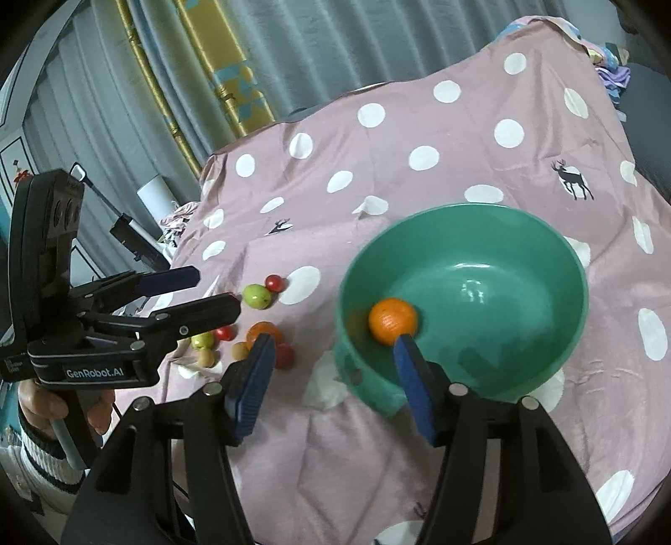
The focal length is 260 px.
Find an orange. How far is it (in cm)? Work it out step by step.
Location: (392, 317)
Opposite edges: (370, 330), (414, 309)
Span in the image = sqrt((414 - 370)^2 + (330 - 309)^2) = 49 px
True span ≈ 4.5 cm
Depth = focal length * true span / span in the image = 260 * 4.5 / 49 = 23.9 cm
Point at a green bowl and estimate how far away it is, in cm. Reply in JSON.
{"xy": [495, 284], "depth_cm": 23.4}
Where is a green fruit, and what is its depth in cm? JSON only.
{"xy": [255, 294], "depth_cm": 35.1}
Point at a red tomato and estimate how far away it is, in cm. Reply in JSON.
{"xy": [273, 282], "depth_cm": 36.9}
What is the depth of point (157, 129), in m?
0.96
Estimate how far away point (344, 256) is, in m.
0.37
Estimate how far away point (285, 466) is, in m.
0.17
